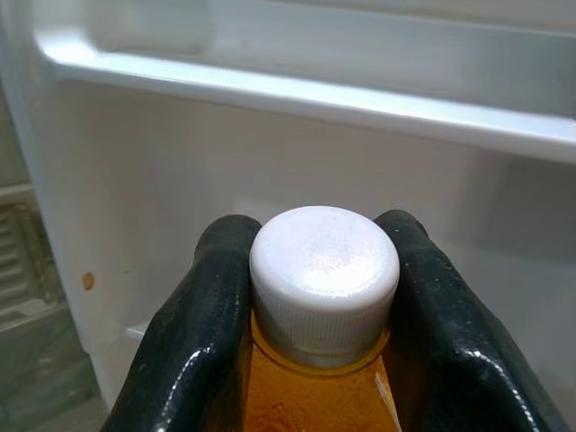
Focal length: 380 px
- In this picture, how far from the camera is the surface at (26, 137)? Answer in millimeters. Leave out the unit.
= 199
- How far does the camera sit from the surface at (247, 268)? Answer in millimeters. Leave out the unit.
= 72
- Which one is more in the foreground, the surface at (280, 323) or the surface at (112, 172)?
= surface at (280, 323)
- Please estimate how far the surface at (280, 323) lies from the surface at (571, 149). Answer in millimeters. Leave out the unit.
= 153
- what is distance of the surface at (209, 180) to the camera
Answer in millimeters. Leave out the unit.
= 270
